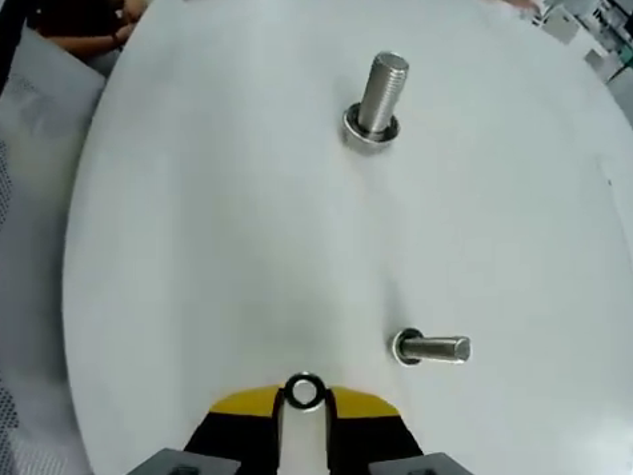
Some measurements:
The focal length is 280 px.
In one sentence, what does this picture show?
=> A gripper holds a small round item over a white table where two metal bolts are standing.
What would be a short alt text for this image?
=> Gripper with yellow and black fingers above a white table with two silver bolts.
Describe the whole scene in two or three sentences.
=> A gripper with yellow and black fingers holds a small ring-shaped item at the bottom of the view, above a smooth white table. Two silver bolts stand on the table, each with a dark ring around its base. Part of a person's arm and some cluttered background show at the upper edges.
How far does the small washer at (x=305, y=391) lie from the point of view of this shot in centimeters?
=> 11.8 centimetres
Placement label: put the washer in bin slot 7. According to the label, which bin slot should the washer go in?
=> Slot 7
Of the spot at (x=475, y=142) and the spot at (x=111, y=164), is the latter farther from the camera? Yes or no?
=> no
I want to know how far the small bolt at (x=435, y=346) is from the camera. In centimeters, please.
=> 10.3 centimetres
